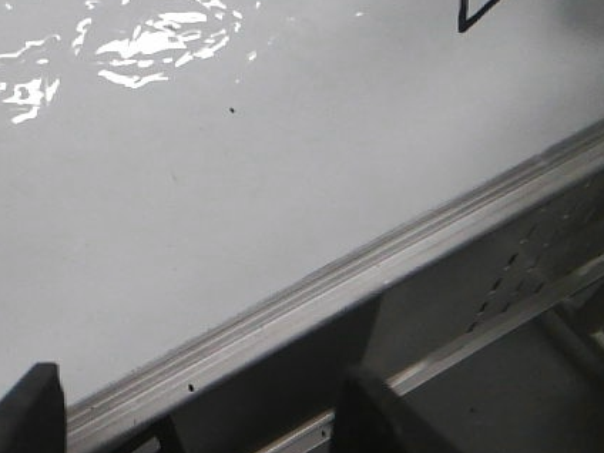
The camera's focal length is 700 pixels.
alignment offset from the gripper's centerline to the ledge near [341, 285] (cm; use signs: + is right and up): (6, -5)
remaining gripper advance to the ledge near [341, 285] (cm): 14
